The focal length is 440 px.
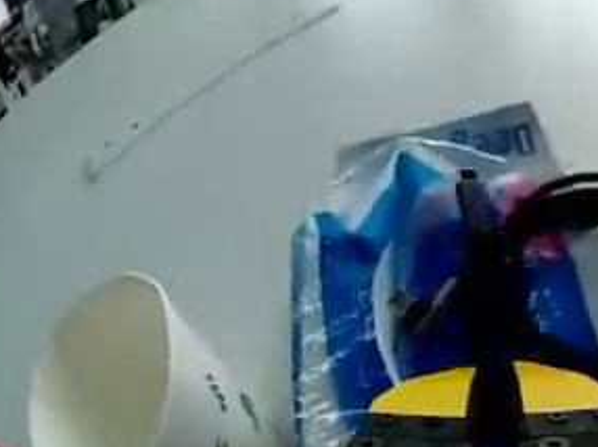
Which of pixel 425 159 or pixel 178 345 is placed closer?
pixel 178 345

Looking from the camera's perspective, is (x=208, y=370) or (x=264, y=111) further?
(x=264, y=111)

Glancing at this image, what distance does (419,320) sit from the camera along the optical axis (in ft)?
0.44

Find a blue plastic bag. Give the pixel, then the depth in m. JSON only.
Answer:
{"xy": [377, 272], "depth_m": 0.152}

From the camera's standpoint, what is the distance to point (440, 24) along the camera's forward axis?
0.32 meters

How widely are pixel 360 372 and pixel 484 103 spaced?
0.584 ft

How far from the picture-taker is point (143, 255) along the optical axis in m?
0.27

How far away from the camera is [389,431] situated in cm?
8.2

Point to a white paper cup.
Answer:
[116,397]

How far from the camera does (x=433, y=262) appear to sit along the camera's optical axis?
14.3 cm

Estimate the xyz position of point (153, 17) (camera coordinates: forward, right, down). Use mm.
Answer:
(681, -280, -327)

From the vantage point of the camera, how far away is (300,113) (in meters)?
0.30

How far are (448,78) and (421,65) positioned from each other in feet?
0.09

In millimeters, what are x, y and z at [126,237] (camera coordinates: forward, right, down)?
(293, -123, 12)

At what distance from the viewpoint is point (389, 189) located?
0.513 feet

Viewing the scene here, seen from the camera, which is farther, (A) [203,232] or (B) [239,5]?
(B) [239,5]

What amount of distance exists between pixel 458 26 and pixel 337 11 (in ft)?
0.47

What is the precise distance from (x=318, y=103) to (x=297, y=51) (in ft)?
0.32

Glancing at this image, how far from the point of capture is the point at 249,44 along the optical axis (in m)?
0.42
